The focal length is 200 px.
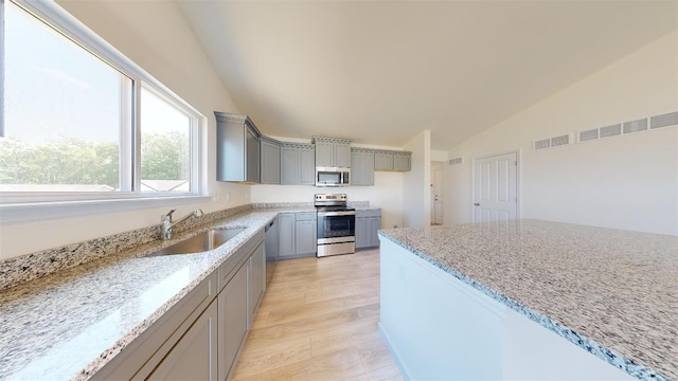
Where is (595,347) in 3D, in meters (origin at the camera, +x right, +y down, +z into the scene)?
(0.54, 0.33, 0.42)

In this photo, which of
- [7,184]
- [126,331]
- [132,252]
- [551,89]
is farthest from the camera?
[551,89]

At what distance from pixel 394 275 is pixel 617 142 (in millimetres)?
3547

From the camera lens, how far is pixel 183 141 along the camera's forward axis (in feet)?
6.45

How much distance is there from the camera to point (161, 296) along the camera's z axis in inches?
26.5

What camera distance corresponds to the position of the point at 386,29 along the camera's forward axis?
192 centimetres

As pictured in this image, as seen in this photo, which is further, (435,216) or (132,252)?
(435,216)

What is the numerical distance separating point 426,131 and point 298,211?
2.91 meters

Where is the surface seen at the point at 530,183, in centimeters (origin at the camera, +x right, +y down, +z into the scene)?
(327, -12, 337)

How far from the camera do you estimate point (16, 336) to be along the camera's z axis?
0.48 m

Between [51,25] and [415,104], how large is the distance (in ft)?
11.0

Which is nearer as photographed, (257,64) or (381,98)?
(257,64)

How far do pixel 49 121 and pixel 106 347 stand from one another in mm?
1092

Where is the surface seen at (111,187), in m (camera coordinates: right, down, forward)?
(-1.36, -0.02, 1.18)

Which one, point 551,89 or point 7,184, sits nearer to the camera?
point 7,184

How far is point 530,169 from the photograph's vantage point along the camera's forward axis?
11.0 feet

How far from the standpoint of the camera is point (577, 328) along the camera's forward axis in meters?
0.46

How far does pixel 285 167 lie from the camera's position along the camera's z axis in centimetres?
362

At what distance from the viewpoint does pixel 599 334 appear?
0.44 meters

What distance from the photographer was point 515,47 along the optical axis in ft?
7.30

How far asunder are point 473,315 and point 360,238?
2909 millimetres

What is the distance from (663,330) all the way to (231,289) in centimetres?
163

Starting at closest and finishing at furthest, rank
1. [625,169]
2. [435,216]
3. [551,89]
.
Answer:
[625,169]
[551,89]
[435,216]
